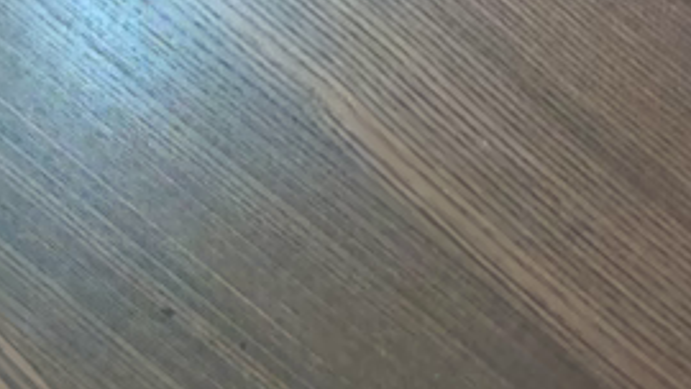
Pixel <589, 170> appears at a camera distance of 0.271 meters.
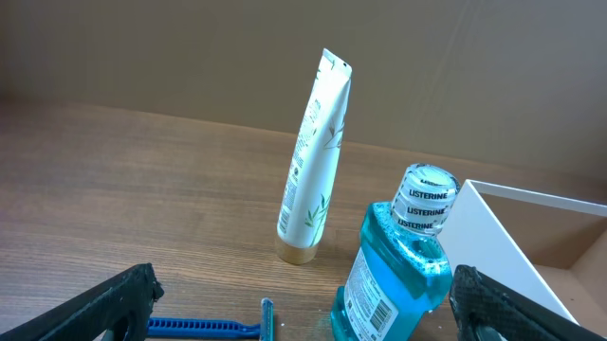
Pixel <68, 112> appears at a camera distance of 0.546 meters.
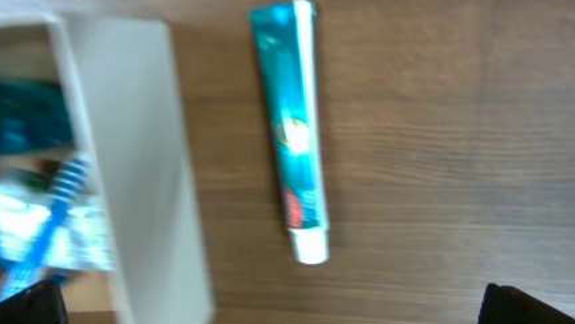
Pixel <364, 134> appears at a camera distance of 0.250 meters.
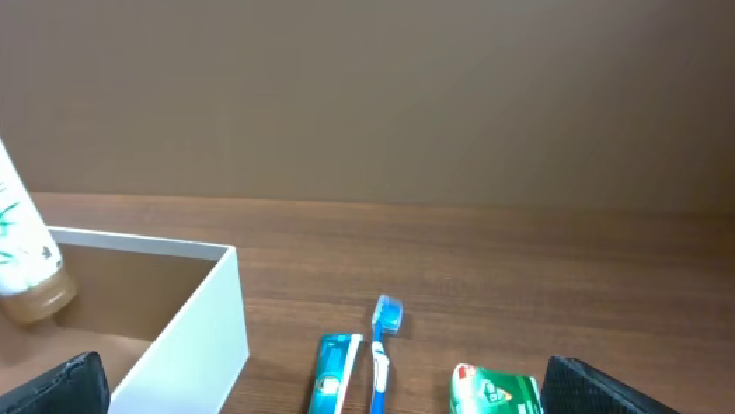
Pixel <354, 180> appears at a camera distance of 0.624 meters.
